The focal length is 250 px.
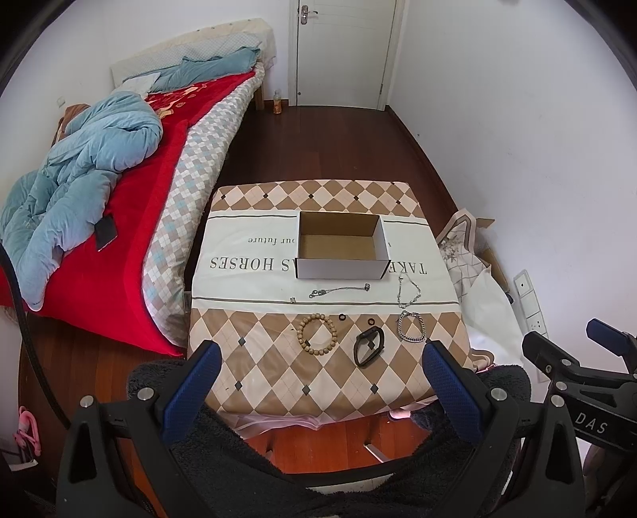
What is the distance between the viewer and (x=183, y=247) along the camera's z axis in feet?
1.804

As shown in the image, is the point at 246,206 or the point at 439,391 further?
the point at 246,206

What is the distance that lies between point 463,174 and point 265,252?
115.3cm

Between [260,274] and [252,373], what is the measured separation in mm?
200

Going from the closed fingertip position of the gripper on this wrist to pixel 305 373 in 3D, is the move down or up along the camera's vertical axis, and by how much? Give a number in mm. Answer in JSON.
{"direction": "down", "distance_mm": 145}

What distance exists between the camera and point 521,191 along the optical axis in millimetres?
690

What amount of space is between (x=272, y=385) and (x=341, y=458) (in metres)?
0.527

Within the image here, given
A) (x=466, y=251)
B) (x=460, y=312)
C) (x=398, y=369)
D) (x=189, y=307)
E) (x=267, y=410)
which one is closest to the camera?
(x=267, y=410)

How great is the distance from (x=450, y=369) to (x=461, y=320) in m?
0.460

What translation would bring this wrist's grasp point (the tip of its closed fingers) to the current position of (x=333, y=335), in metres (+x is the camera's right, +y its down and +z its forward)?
(0.023, 0.084, 0.300)

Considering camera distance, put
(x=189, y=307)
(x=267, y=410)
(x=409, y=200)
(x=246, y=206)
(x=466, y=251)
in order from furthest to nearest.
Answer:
(x=466, y=251) → (x=409, y=200) → (x=246, y=206) → (x=189, y=307) → (x=267, y=410)

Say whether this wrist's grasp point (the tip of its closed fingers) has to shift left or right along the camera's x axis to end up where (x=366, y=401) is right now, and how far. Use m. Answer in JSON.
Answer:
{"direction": "right", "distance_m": 0.081}

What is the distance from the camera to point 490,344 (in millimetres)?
656

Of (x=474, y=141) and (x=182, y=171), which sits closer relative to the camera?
(x=182, y=171)

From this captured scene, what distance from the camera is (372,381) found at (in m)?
0.395

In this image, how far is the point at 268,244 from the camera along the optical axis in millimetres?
533

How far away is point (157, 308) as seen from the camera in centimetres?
46.5

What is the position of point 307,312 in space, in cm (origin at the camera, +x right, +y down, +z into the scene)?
(-2.4, 8.0, 45.7)

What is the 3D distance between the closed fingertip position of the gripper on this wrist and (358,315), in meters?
0.342

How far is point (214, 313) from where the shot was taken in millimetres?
441

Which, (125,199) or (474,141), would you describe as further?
(474,141)

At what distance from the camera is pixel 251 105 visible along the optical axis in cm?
189.9

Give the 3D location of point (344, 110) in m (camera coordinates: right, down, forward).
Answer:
(0.224, -1.491, 1.925)

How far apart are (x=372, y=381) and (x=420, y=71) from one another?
1935 millimetres

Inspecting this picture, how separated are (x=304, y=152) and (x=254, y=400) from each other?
1.501m

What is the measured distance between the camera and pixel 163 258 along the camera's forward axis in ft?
1.599

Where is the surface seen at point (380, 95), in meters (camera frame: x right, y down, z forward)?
(0.579, -1.671, 1.847)
